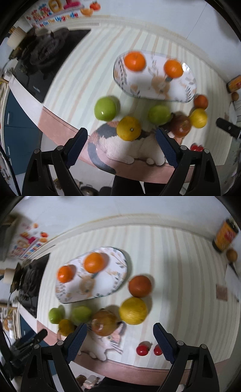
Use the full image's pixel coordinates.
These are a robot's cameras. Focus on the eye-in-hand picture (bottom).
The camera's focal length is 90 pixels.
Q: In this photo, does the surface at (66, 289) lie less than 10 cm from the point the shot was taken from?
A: nope
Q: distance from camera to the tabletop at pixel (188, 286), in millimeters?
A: 204 mm
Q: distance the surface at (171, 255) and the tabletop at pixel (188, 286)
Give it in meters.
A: 0.103 m
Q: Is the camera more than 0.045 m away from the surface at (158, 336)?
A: yep
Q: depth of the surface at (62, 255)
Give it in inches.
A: 14.0 in
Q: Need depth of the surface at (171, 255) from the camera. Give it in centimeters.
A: 22.6 cm
